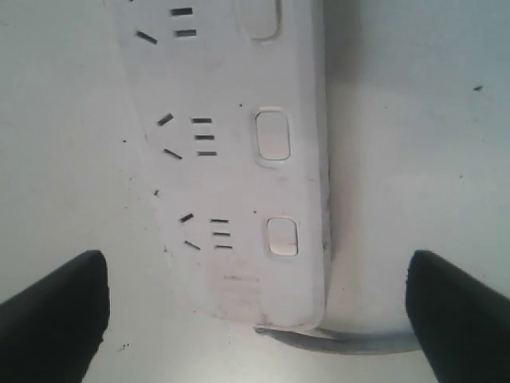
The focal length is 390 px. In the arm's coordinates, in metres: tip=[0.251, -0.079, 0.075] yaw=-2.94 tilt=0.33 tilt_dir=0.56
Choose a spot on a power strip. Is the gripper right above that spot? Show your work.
Power strip: pixel (231, 159)
Going straight down, the gripper lands at: (283, 223)
Error right in the image ~ -0.020 m
Error up in the image ~ 0.023 m
Image right, in the arm's axes = (cos(yaw), sin(yaw)) = (cos(-2.94), sin(-2.94)) = (-0.980, -0.200)
Image up, in the arm's axes = (-sin(yaw), cos(yaw)) = (0.200, -0.980)
Move = error right * image right + error up * image up = -0.020 * (-0.980, -0.200) + 0.023 * (0.200, -0.980) = (0.024, -0.019) m
Target = tip + move = (0.251, -0.079) + (0.024, -0.019) = (0.275, -0.098) m
Length of the move = sqrt(0.024**2 + (-0.019)**2) = 0.031 m
Lined up (within 0.02 m)? 0.031 >= 0.02, so no
